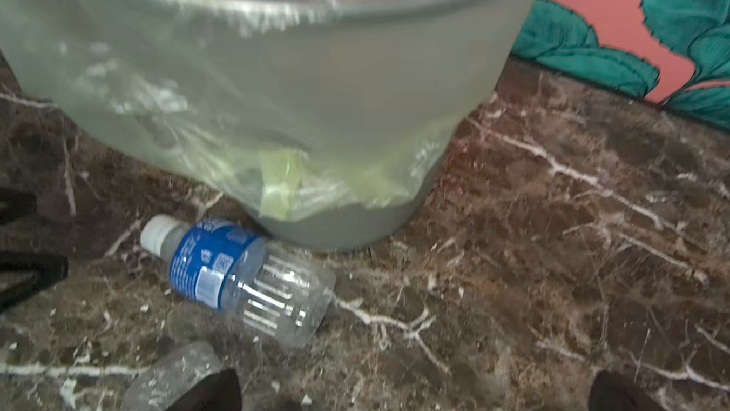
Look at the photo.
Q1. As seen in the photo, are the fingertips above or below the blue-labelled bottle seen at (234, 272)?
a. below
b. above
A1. a. below

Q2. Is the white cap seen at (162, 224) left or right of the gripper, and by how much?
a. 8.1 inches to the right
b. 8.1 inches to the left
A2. b. 8.1 inches to the left

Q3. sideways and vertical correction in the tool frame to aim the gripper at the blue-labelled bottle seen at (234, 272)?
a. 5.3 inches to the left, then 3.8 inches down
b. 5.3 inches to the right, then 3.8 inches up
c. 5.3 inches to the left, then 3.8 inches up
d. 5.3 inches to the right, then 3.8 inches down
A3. a. 5.3 inches to the left, then 3.8 inches down

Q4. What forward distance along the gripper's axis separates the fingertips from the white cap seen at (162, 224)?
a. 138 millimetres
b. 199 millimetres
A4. b. 199 millimetres

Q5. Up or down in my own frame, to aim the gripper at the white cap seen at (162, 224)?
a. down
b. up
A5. a. down

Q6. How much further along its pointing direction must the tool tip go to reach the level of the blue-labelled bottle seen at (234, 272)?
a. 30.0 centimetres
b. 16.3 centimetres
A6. b. 16.3 centimetres

